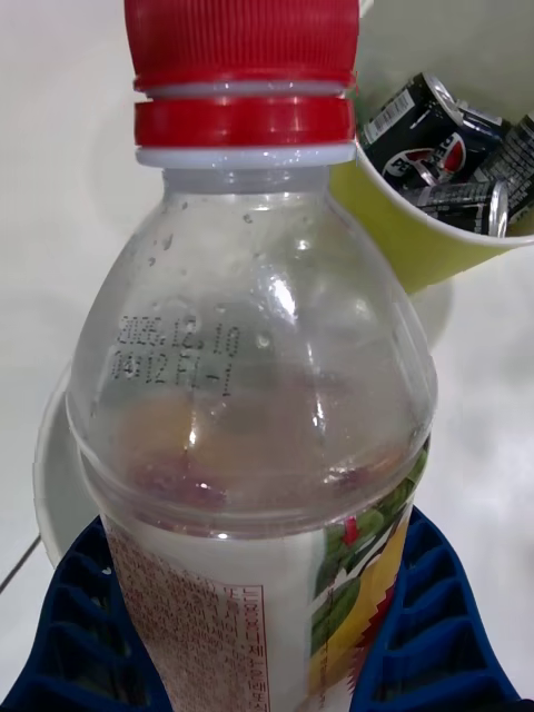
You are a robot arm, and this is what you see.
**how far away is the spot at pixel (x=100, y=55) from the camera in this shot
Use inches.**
19.9

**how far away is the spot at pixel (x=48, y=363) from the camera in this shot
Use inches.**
17.6

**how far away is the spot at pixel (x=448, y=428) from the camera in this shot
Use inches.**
18.9

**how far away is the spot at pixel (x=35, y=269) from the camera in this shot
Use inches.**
18.0

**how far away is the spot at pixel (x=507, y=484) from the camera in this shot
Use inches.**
18.8

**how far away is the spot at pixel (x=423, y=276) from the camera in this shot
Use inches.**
14.5

